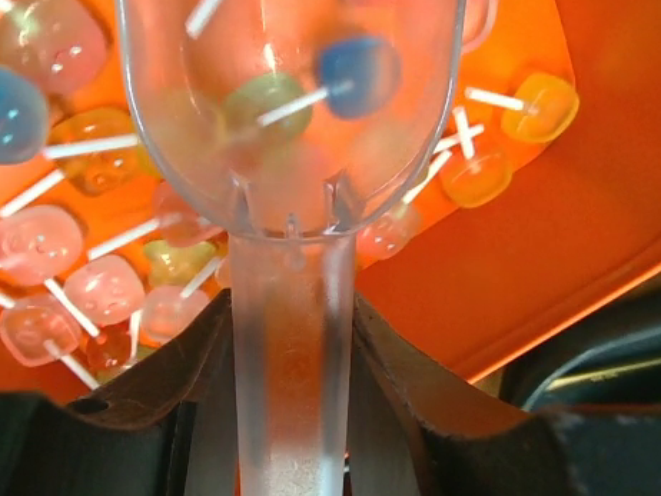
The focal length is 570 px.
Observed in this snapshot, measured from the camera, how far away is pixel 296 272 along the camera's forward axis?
10.8cm

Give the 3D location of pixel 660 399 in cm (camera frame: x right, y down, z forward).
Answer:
(17.3, 7.9, 30.5)

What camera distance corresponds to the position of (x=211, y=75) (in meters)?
0.11

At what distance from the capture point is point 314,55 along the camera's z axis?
0.12m

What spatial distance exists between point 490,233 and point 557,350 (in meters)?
0.09

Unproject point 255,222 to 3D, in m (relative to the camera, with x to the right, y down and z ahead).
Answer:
(-0.014, -0.005, 0.105)

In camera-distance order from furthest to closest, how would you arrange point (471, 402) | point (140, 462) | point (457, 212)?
point (457, 212) → point (471, 402) → point (140, 462)

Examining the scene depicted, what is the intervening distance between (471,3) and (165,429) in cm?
12.3

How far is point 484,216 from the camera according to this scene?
7.18 inches

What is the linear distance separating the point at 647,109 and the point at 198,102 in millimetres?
106

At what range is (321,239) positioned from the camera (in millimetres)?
107

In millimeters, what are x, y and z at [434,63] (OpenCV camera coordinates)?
(22, -40, 121)

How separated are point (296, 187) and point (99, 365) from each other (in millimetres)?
108

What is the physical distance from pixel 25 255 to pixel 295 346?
0.269ft

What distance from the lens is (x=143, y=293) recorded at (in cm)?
16.6

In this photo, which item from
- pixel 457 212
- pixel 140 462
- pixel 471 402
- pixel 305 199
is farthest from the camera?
pixel 457 212

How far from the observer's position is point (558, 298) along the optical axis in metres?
0.16

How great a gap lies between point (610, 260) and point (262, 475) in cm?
10.4

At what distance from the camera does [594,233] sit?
15.7cm

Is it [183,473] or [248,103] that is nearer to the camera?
[183,473]

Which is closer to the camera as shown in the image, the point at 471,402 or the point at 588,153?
the point at 471,402

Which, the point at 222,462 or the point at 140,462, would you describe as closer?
the point at 140,462

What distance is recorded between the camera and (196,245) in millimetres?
161
